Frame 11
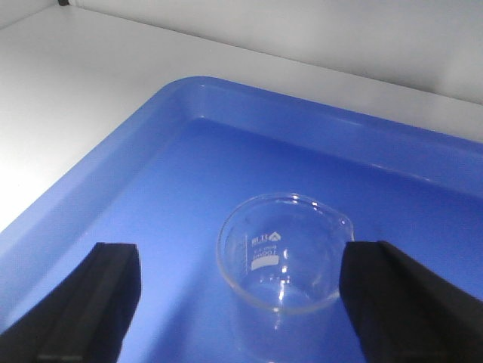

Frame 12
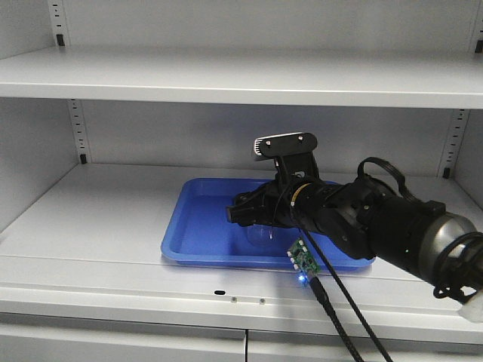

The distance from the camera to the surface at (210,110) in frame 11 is 13.0 inches.
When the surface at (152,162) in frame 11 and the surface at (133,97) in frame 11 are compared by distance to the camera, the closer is the surface at (152,162) in frame 11.
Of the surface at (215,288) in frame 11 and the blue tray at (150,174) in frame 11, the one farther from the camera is the blue tray at (150,174) in frame 11.
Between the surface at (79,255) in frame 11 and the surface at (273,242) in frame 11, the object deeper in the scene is the surface at (79,255) in frame 11.
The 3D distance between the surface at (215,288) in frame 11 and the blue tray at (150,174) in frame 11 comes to 4.2 inches.
